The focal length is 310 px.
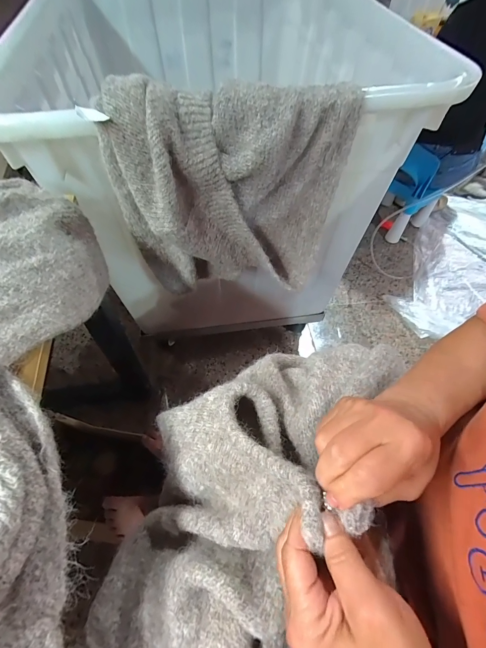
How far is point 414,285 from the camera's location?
1.31 metres

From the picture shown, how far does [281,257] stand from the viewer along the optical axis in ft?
1.95

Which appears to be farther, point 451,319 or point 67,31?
point 451,319

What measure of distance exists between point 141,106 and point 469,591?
532 mm

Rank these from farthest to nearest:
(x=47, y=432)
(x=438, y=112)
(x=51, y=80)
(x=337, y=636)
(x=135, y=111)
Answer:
1. (x=51, y=80)
2. (x=438, y=112)
3. (x=135, y=111)
4. (x=47, y=432)
5. (x=337, y=636)

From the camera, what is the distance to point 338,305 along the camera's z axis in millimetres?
1246

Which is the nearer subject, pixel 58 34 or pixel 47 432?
pixel 47 432

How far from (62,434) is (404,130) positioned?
1.02 m

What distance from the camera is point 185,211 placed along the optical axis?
17.49 inches

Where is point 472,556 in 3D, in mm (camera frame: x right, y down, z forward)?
(149, 151, 199)

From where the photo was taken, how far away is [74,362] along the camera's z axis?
105.7 centimetres

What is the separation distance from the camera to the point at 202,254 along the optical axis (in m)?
0.50

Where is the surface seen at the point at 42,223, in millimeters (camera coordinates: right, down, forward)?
(-237, -120, 362)

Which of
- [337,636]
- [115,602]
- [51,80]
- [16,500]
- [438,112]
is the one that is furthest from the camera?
[51,80]

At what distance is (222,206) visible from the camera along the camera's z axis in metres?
0.47

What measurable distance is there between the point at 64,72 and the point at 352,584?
1008 mm

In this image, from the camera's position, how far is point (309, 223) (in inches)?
21.16

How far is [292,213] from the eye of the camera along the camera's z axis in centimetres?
53.0

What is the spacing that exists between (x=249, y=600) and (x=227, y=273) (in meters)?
0.50

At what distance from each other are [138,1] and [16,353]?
1.17 m

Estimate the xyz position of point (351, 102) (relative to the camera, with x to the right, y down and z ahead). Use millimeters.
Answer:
(145, -295, 407)

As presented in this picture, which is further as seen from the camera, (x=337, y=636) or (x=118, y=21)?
(x=118, y=21)

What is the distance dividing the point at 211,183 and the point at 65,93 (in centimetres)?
53.4
